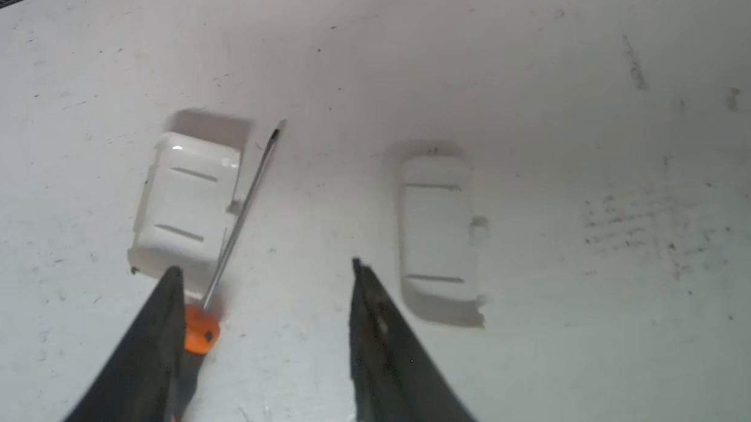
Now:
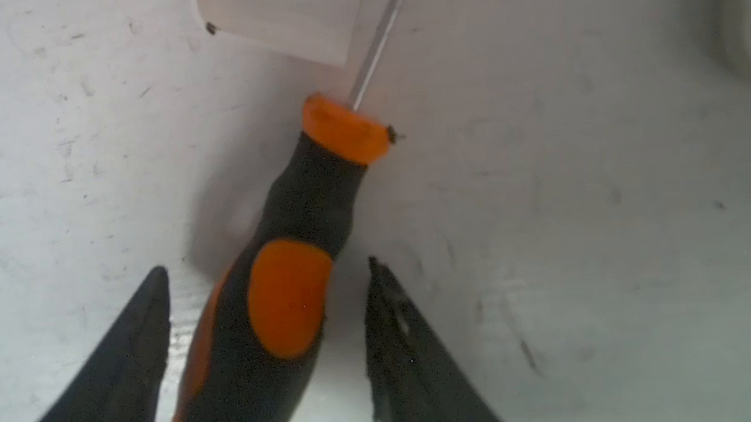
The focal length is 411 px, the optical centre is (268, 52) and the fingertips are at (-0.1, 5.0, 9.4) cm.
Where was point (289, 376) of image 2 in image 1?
out of view
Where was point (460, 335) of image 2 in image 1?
out of view
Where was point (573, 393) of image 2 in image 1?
out of view
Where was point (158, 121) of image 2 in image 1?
[103, 319]
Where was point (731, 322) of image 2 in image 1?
out of view
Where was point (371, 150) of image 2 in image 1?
[210, 344]
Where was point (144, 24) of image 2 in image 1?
[99, 255]
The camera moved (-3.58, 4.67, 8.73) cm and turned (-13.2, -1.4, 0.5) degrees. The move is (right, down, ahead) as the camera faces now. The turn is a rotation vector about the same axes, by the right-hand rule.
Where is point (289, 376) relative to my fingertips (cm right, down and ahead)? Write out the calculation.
Match in image 1: out of view, so can't triangulate
Estimated depth: about 8.0 cm
Right of the camera: about 0.4 cm
Down from the camera: about 5.9 cm
From the fingertips = (right, down, depth) - fingertips = (0.4, 5.9, 8.0) - (-0.1, 5.0, 9.4) = (0.5, 0.9, -1.4) cm
Is that point where the fingertips would close? yes
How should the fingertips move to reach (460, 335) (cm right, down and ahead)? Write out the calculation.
Match in image 1: out of view, so can't triangulate
Estimated depth: about 9.3 cm
Right of the camera: about 4.4 cm
Down from the camera: about 6.0 cm
From the fingertips = (right, down, depth) - fingertips = (4.4, 6.0, 9.3) - (-0.1, 5.0, 9.4) = (4.5, 1.0, -0.1) cm
Is that point where the fingertips would close? maybe
